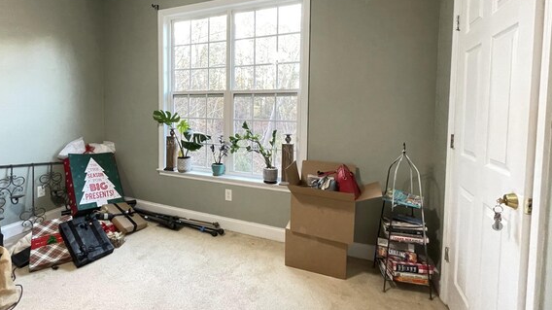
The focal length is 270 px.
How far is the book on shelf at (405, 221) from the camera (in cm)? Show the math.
Edges: (392, 217), (422, 223)
True size: about 21.8 cm
Size in pixels = sqrt((422 - 392)^2 + (223 - 217)^2) = 31 px
Distance = focal length * true size / size in pixels = 270 * 21.8 / 31 = 189.9 cm
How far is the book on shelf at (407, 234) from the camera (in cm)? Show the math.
Edges: (380, 231), (428, 237)
True size: about 33.0 cm
Size in pixels = sqrt((428 - 380)^2 + (237 - 231)^2) = 48 px
Distance = focal length * true size / size in pixels = 270 * 33.0 / 48 = 185.6 cm
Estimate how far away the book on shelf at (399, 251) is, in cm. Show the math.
Edges: (376, 248), (417, 254)
True size: about 29.1 cm
Size in pixels = sqrt((417 - 376)^2 + (254 - 248)^2) = 41 px
Distance = focal length * true size / size in pixels = 270 * 29.1 / 41 = 191.6 cm
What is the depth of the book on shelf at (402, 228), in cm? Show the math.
Edges: (381, 226), (424, 229)
True size: about 29.6 cm
Size in pixels = sqrt((424 - 381)^2 + (229 - 226)^2) = 43 px
Distance = focal length * true size / size in pixels = 270 * 29.6 / 43 = 185.9 cm
